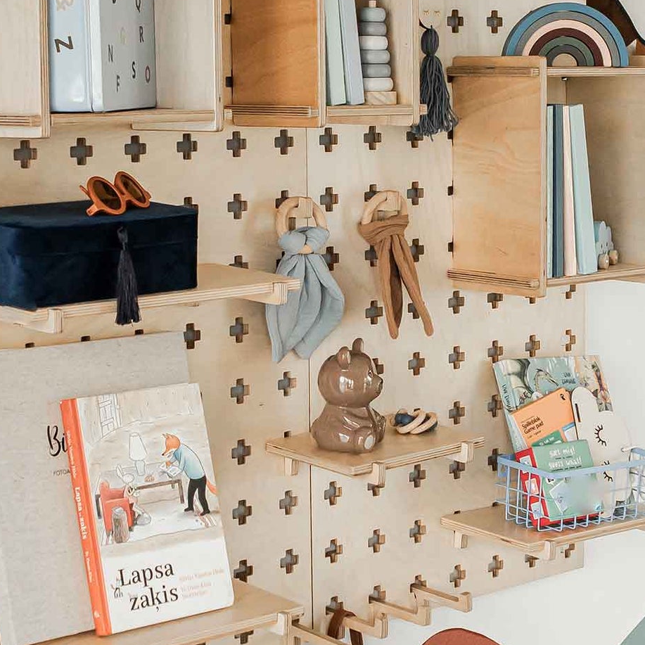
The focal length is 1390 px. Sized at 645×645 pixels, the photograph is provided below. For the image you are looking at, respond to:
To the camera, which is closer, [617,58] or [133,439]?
[133,439]

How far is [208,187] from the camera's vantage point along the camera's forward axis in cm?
178

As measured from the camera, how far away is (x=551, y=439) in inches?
82.2

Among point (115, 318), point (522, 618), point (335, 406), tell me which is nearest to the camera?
point (115, 318)

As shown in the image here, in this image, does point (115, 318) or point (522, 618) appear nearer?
point (115, 318)

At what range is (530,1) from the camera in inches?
83.1

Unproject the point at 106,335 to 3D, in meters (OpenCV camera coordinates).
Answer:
(-0.27, 0.02, 1.72)

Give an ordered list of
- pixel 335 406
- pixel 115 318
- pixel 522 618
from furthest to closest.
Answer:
pixel 522 618 > pixel 335 406 > pixel 115 318

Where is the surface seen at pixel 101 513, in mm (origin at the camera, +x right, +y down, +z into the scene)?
(-252, 218, 1595)

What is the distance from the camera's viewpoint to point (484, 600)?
7.22ft

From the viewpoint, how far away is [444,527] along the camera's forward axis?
2.08 meters

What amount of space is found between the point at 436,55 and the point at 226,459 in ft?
2.05

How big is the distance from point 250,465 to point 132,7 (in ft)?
2.15

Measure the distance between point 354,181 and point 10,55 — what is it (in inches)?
24.3

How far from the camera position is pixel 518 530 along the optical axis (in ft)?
6.69

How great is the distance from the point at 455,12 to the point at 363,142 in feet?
0.83

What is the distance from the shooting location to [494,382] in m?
2.15

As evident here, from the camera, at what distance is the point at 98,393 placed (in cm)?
167

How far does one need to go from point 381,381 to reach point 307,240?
0.76 feet

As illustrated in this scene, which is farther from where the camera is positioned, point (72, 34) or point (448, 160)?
point (448, 160)

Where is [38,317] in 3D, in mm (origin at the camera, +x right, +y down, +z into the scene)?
(-295, -5, 1438)

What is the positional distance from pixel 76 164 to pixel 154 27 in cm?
20

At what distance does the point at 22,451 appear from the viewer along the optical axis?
1603 mm
